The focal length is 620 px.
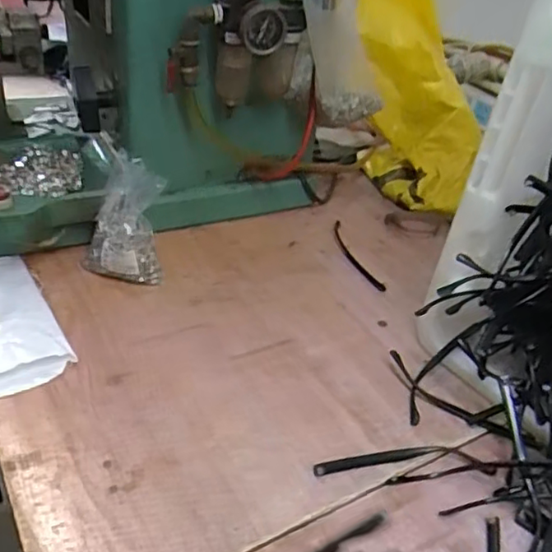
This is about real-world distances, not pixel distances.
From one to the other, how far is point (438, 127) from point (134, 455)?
574 mm

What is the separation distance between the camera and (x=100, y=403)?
0.490 meters

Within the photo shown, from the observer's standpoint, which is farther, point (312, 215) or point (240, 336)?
point (312, 215)

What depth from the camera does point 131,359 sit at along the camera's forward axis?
53.1cm

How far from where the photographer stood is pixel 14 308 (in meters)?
0.557

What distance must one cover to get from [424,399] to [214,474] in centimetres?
19.1

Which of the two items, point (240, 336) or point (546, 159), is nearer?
point (546, 159)

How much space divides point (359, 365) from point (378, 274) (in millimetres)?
147

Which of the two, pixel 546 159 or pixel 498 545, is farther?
pixel 546 159

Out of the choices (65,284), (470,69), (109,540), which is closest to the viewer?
(109,540)

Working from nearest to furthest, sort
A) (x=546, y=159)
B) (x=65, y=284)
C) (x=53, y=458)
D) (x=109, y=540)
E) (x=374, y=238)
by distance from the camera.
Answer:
(x=109, y=540), (x=53, y=458), (x=546, y=159), (x=65, y=284), (x=374, y=238)

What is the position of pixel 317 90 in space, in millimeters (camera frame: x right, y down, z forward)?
(42, -187, 626)

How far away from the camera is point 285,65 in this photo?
2.044 ft

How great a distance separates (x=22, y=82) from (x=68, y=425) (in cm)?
71.3

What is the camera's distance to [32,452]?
444 mm

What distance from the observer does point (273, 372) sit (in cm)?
53.8

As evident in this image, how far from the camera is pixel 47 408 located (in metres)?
0.483

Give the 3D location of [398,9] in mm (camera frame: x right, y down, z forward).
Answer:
(158, -342, 793)

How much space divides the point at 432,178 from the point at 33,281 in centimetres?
49.2

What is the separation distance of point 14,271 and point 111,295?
0.100m

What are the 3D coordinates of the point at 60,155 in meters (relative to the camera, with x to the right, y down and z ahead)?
(-0.236, -0.132, 0.682)

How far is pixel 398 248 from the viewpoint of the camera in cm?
72.0

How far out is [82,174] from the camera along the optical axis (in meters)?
0.681
